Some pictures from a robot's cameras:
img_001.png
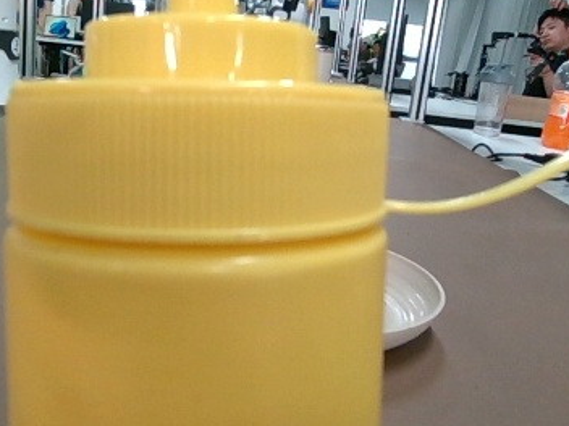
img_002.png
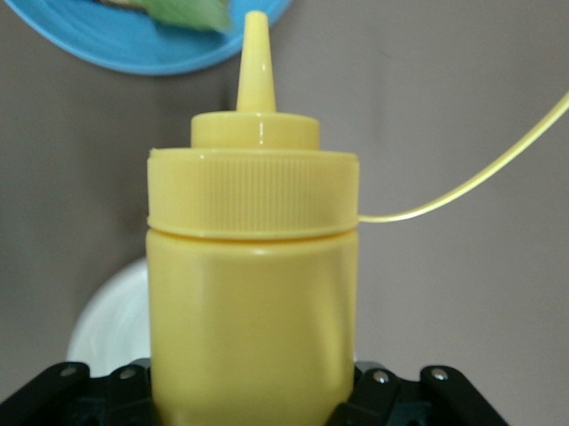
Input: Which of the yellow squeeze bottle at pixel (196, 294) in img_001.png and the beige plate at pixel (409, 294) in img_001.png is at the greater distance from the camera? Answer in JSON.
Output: {"answer": "beige plate"}
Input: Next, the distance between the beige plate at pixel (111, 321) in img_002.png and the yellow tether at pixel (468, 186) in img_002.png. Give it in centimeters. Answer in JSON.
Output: {"answer_cm": 28.1}
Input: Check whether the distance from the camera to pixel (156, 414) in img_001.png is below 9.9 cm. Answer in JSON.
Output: {"answer": true}
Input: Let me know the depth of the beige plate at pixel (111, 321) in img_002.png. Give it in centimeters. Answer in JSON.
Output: {"answer_cm": 24.3}
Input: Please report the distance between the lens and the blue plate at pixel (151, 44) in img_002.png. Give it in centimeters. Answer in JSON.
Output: {"answer_cm": 21.5}
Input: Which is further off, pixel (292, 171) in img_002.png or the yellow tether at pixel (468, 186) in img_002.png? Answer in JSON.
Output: {"answer": "yellow tether at pixel (468, 186) in img_002.png"}
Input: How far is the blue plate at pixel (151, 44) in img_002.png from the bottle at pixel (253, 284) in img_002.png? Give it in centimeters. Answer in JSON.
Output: {"answer_cm": 20.4}
